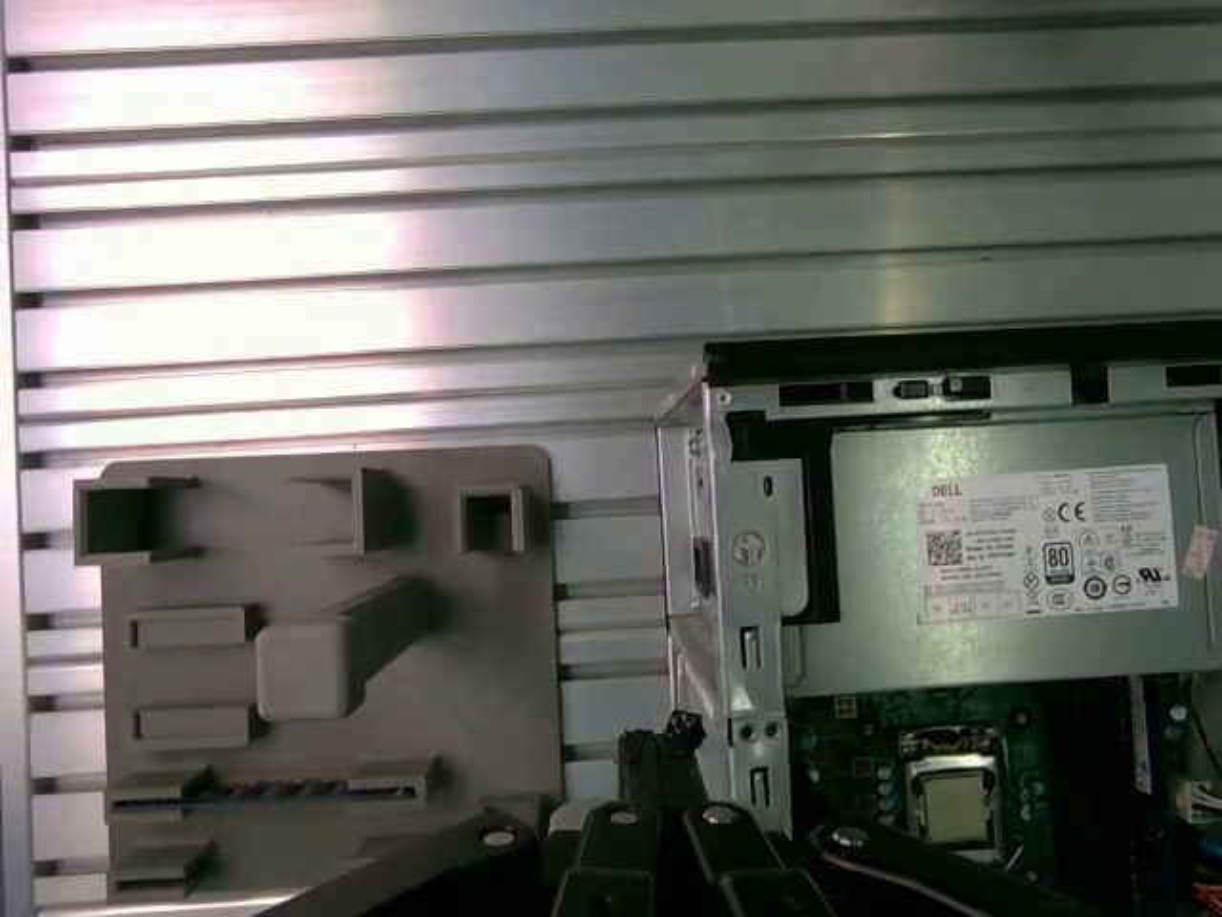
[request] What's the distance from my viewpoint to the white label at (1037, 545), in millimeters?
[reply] 220 mm.
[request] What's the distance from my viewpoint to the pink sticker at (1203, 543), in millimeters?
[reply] 221 mm.
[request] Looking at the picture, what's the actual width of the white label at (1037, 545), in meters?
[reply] 0.042 m.
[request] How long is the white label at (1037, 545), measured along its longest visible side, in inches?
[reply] 3.0 in.
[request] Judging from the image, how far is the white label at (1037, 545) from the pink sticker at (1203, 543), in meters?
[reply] 0.050 m.
